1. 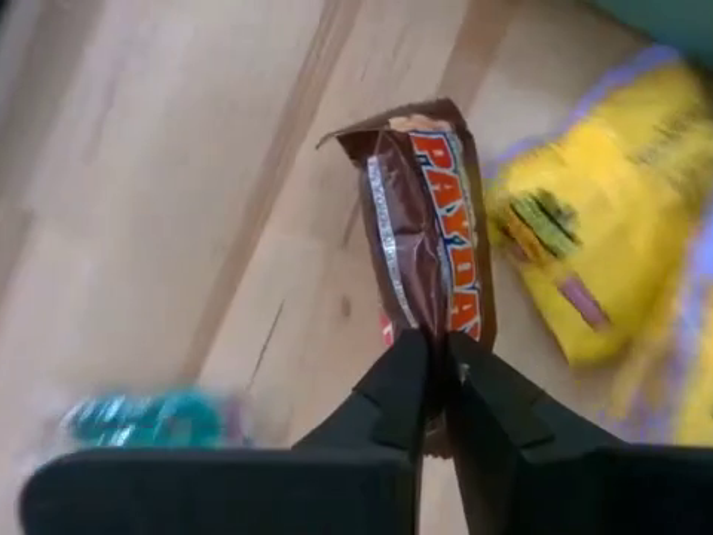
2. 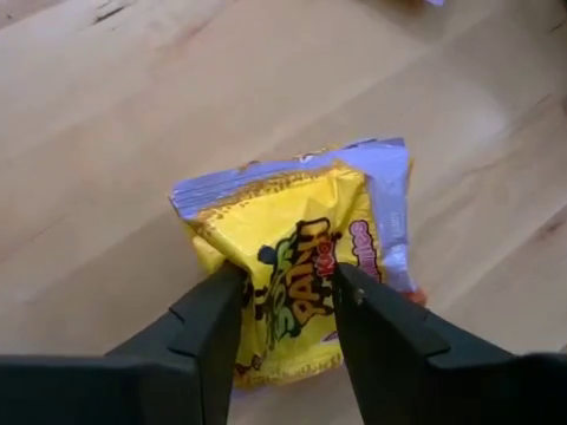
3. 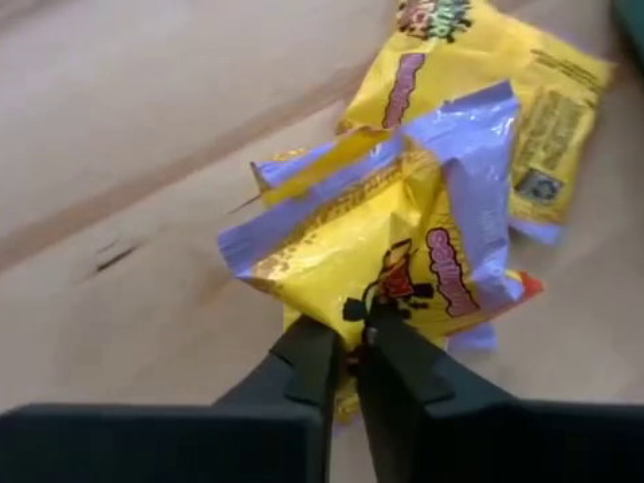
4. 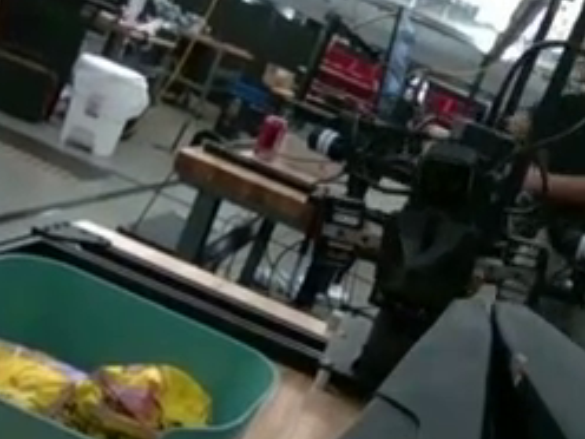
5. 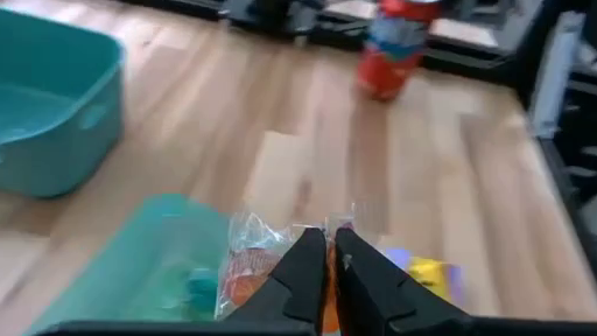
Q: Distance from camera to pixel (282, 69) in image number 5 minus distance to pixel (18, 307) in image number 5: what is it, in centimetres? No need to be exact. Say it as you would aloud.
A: Twenty-five centimetres.
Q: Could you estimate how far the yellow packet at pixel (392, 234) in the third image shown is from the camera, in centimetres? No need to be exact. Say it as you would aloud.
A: Ten centimetres.
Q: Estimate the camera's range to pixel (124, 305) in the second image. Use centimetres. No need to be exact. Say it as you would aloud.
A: Twelve centimetres.
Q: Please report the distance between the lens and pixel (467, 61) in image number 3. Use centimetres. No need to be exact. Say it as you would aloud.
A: Fourteen centimetres.
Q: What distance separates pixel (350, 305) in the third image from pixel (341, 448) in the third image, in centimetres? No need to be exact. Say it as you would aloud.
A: Six centimetres.
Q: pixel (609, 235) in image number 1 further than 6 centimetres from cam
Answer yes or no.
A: Yes.
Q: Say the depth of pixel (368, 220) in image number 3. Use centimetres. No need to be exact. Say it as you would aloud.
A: Nine centimetres.
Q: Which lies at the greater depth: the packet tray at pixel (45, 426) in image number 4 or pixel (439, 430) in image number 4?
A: The packet tray at pixel (45, 426) in image number 4.
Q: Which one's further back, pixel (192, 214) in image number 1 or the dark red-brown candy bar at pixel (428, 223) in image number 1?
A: Pixel (192, 214) in image number 1.
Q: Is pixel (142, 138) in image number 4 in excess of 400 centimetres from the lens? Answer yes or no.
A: Yes.
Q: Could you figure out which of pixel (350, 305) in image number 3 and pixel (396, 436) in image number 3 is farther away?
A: Pixel (350, 305) in image number 3.
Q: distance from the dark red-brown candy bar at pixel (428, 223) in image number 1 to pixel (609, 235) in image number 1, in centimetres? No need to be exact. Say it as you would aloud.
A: Six centimetres.
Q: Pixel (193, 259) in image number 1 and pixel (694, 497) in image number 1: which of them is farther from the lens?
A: Pixel (193, 259) in image number 1.
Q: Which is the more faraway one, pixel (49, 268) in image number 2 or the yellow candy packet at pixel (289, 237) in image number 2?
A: Pixel (49, 268) in image number 2.
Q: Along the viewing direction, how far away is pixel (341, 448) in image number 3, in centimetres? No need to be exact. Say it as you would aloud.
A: Thirteen centimetres.
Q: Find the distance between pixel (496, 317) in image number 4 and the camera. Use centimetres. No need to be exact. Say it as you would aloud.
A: Ten centimetres.
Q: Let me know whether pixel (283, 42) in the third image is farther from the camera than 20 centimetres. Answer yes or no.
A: No.
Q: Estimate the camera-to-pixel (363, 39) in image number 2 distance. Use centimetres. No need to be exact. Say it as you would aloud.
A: Sixteen centimetres.
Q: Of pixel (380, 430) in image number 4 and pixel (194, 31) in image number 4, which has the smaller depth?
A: Pixel (380, 430) in image number 4.
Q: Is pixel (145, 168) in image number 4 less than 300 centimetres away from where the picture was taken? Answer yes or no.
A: No.
